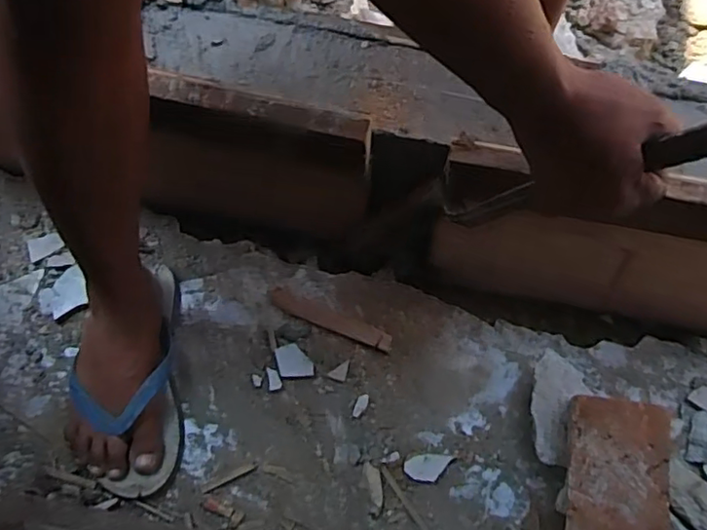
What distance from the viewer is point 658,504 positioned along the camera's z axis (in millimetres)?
564

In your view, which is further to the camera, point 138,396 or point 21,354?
point 21,354

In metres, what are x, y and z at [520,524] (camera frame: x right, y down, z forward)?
(0.173, 0.269, 0.626)

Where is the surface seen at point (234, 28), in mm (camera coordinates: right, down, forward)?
(-134, -266, 678)

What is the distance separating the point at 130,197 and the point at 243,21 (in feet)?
0.886

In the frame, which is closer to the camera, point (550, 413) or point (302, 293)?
point (550, 413)

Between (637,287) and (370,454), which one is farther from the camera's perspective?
(637,287)

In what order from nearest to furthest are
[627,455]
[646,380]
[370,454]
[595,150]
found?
[595,150]
[627,455]
[370,454]
[646,380]

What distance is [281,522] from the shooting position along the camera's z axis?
0.616 m

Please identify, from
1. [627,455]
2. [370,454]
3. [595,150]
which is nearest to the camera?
[595,150]

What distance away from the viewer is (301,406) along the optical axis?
66.9 centimetres

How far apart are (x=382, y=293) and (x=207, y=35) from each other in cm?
36.1

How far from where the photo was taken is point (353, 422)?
66.4cm

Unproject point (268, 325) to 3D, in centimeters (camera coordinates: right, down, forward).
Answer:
(-10.0, 7.2, 71.0)

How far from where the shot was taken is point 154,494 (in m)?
0.612

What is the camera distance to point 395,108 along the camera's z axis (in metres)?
0.637

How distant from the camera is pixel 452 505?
635 millimetres

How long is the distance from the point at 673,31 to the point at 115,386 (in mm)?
1252

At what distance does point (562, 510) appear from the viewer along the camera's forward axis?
0.630 meters

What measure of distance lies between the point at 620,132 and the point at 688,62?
40.57 inches

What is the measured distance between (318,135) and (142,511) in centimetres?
41.1

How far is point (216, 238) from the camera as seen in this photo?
2.552ft

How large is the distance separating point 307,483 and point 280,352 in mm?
146
